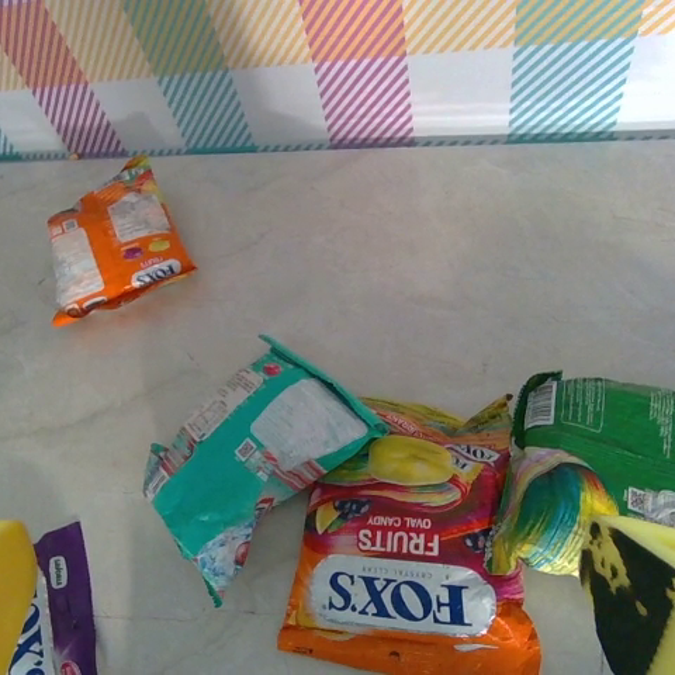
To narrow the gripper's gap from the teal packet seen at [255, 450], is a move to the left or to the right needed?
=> left
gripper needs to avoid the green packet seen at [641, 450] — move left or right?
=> left
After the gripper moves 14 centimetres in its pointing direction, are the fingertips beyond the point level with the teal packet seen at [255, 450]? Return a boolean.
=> false
